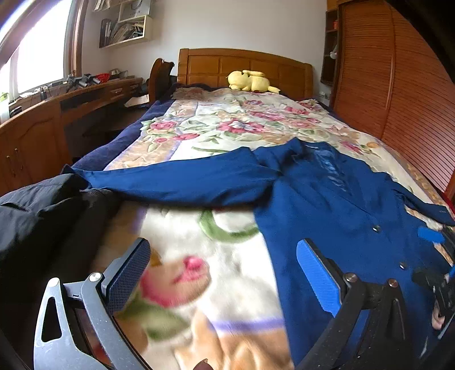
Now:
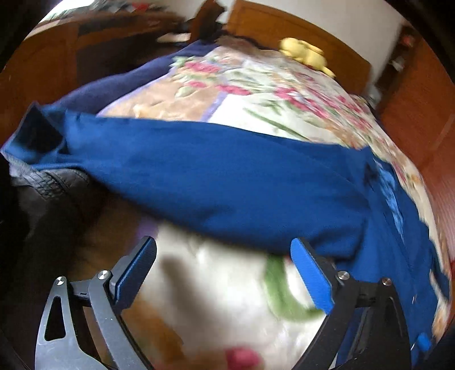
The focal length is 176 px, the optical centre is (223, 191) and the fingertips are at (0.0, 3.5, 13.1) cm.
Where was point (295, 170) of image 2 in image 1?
[217, 168]
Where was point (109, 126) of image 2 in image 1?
[113, 174]
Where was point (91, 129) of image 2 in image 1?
[102, 177]
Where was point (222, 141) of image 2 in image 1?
[176, 167]
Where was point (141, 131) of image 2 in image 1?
[131, 174]
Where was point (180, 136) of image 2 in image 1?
[152, 171]
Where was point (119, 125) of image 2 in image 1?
[118, 173]
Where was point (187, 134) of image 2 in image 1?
[156, 169]
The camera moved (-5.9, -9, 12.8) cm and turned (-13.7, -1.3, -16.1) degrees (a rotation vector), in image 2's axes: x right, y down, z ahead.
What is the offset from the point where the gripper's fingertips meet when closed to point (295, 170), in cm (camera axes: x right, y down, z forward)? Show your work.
In image 1: (217, 168)
Lens distortion: too large to triangulate
Depth by eye: about 14.7 cm
Right of the camera: about 6.4 cm
Down from the camera: about -1.9 cm
From the fingertips = (right, down, depth) - fingertips = (6.4, -1.9, 14.7) - (0.0, 3.5, 13.1) = (6.4, -5.4, 1.6) cm
Between the fingers? no
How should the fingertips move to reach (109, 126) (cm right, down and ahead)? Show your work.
In image 1: (113, 174)
Lens distortion: large, but it mostly cancels out here
With the camera's turn undone = (113, 174) rotated by (13.7, 1.3, 16.1) degrees = (126, 99)
Disparity in y = 99 - 126 = -27 px
Pixels from centre = 99 - 191 = -92 px
Depth = (focal length * move down - pixels from centre * move ahead) / disparity = (176 * (-9) - (-92) * 12.8) / (-27) = (-1584 - (-1177.6)) / (-27) = -406.4 / (-27) = 15.1 cm
Right of the camera: about -12.2 cm
Down from the camera: about -6.9 cm
From the fingertips = (right, down, depth) - fingertips = (-12.2, -6.9, 15.1) - (0.0, 3.5, 13.1) = (-12.2, -10.4, 2.0) cm
Between the fingers? no
